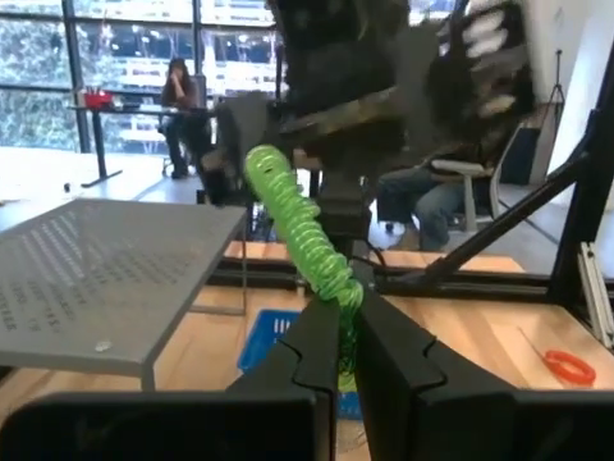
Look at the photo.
Operator: If I drew a straight line from pixel (283, 179) to pixel (42, 74), how long would it be (cm)? Leave out the unit.
Robot: 516.0
Operator: Pixel (37, 174) — depth (cm)? Leave out the unit.
Robot: 399.7
Operator: Estimate how far from the lens pixel (42, 74) is. I need it in cm. Leave out the unit.
Robot: 421.9
Operator: What is the true 3D distance from pixel (285, 302) to pixel (402, 73) (cm)? Leave out the unit.
Robot: 47.2
